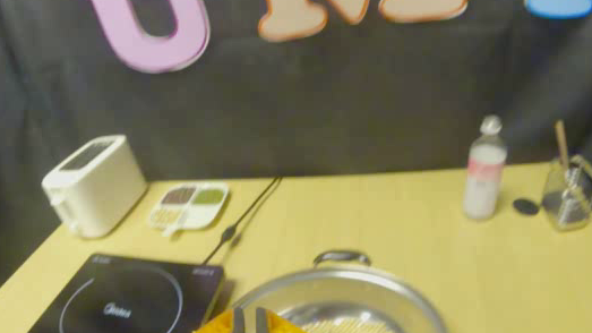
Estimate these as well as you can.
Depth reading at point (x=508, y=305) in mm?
391 millimeters
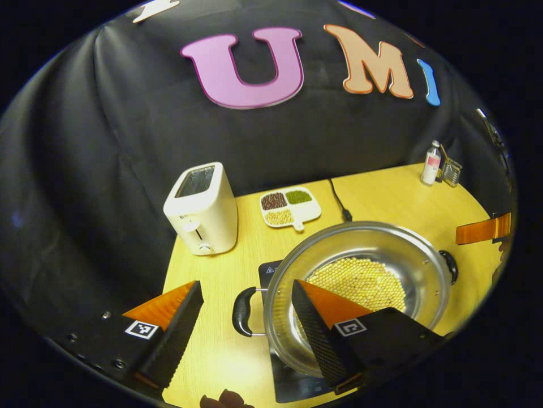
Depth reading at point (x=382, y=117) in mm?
450 millimeters
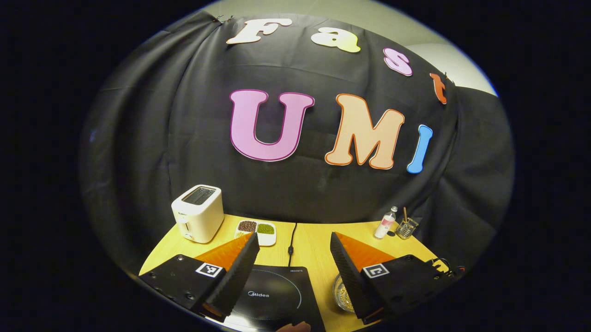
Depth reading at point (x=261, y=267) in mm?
314 millimeters
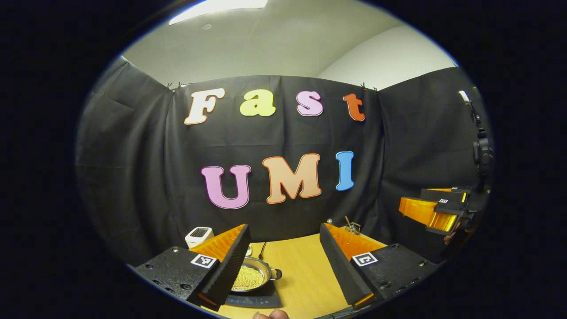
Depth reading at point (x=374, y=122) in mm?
926 millimeters
